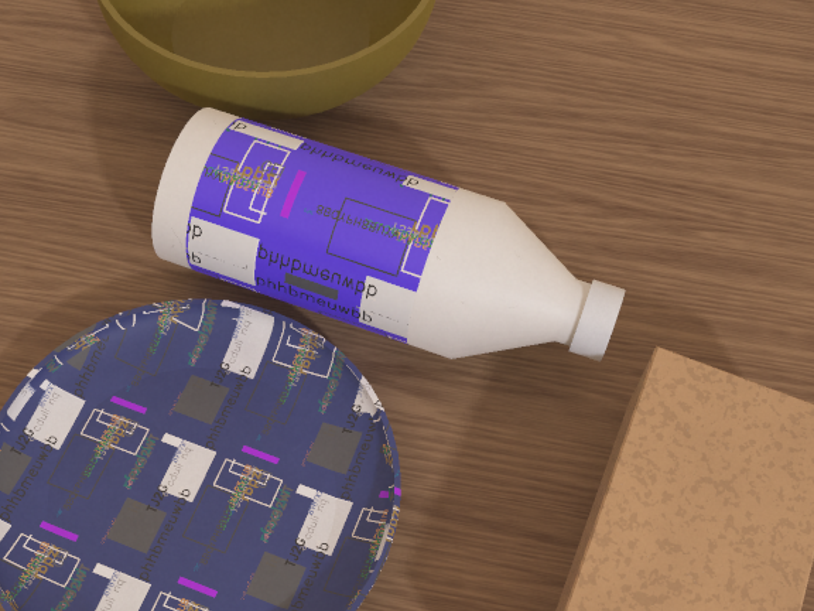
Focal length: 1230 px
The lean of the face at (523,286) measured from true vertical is 53 deg.
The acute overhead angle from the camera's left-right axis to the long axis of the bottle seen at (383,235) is 20 deg.
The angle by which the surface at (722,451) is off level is 0 deg.
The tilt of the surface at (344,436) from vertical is 73 deg.
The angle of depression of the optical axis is 59 deg.
